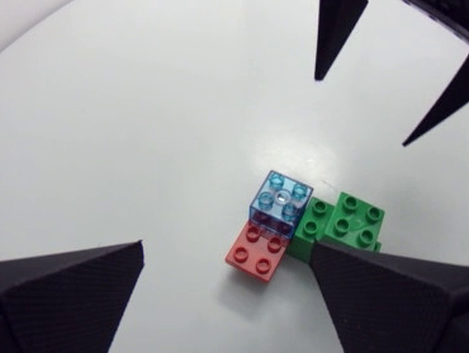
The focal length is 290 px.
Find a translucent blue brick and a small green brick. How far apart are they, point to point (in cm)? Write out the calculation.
Translucent blue brick: pixel (282, 197), depth ≈ 17.8 cm
Small green brick: pixel (318, 210), depth ≈ 17.6 cm
Offset in the image plane ≈ 2.5 cm
Depth offset = 17.8 - 17.6 = 0.2 cm
Total distance = √(offset in the image plane² + depth offset²) = √(2.5² + 0.2²) = 2.5 cm
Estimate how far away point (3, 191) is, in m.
0.249
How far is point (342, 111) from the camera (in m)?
0.283
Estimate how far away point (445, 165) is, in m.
0.238
